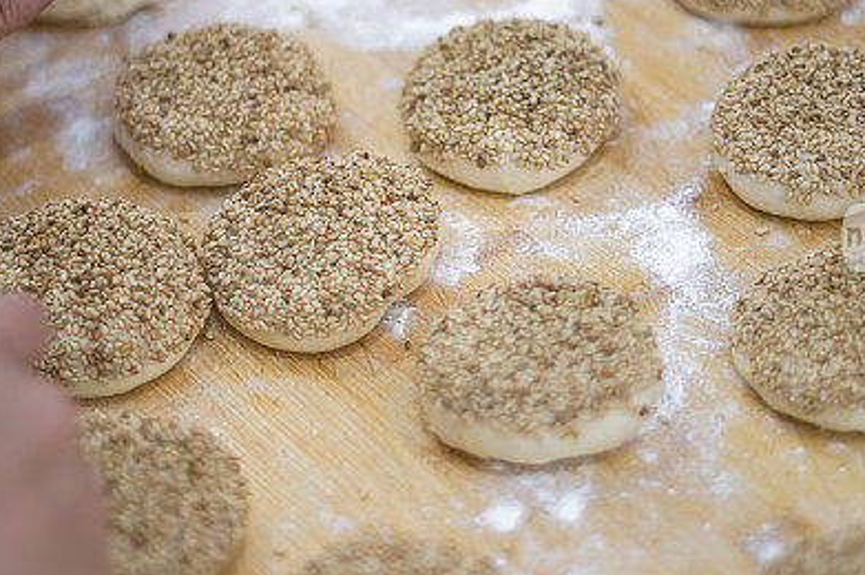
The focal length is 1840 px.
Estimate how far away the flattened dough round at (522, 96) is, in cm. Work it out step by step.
Endpoints: (399, 106), (619, 106)
True size ~ 7.3 cm
Apparent size = 619 - 399 = 220 px
Depth = focal length * true size / apparent size = 1840 * 7.3 / 220 = 61.1 cm
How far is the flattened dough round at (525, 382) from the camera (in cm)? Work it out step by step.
Endpoints: (417, 370), (662, 370)
True size ~ 7.0 cm
Apparent size = 662 - 417 = 245 px
Depth = focal length * true size / apparent size = 1840 * 7.0 / 245 = 52.6 cm
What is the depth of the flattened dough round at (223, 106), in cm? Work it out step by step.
Endpoints: (114, 106), (334, 106)
True size ~ 7.4 cm
Apparent size = 334 - 114 = 220 px
Depth = focal length * true size / apparent size = 1840 * 7.4 / 220 = 61.9 cm
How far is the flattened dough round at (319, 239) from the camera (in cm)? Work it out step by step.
Endpoints: (199, 251), (438, 251)
True size ~ 7.4 cm
Apparent size = 438 - 199 = 239 px
Depth = focal length * true size / apparent size = 1840 * 7.4 / 239 = 57.0 cm
